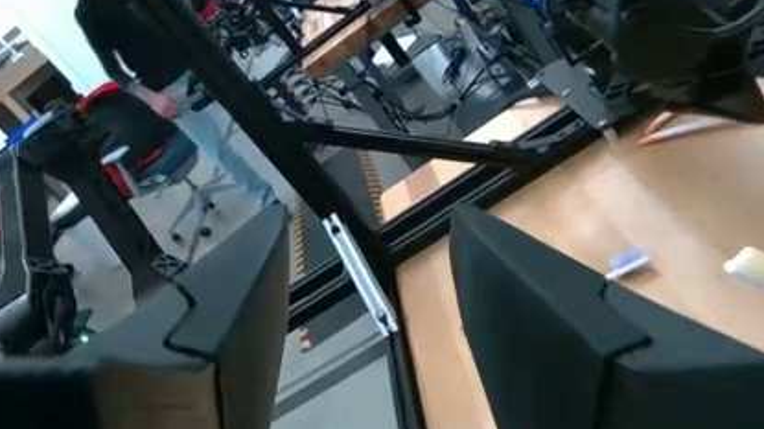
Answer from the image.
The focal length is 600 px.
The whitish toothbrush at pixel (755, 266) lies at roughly 27.9 cm from the camera.
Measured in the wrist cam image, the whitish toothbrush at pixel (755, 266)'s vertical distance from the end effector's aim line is 10.3 cm down.
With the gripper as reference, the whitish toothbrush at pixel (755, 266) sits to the right.
